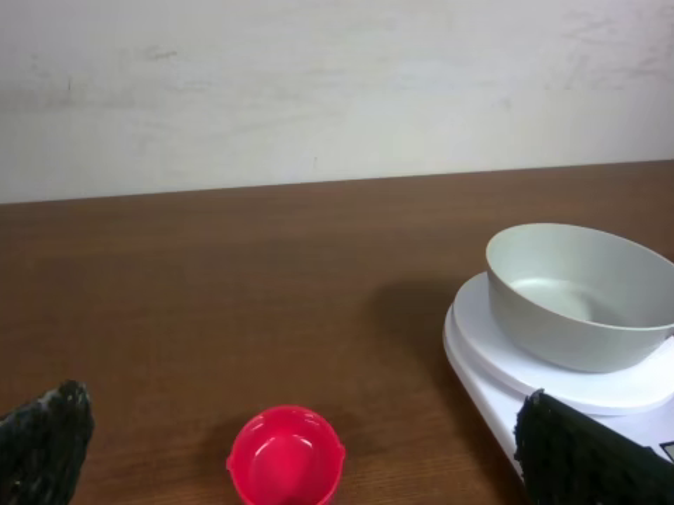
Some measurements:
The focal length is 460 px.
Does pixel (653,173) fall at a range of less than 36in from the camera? yep
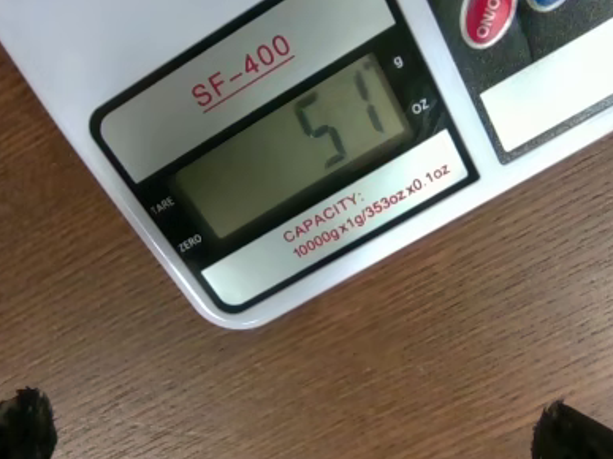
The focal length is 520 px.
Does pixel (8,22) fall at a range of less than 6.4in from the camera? yep
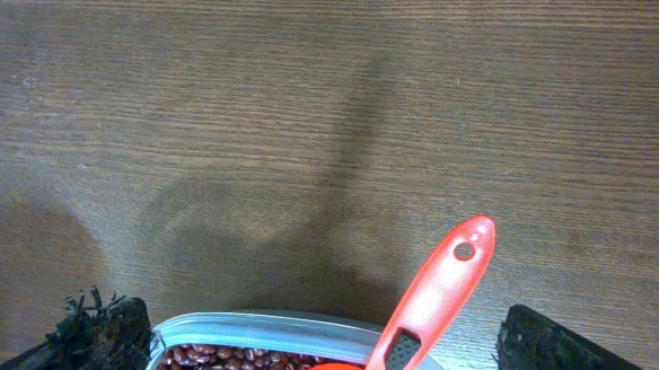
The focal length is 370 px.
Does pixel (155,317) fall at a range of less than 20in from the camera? yep
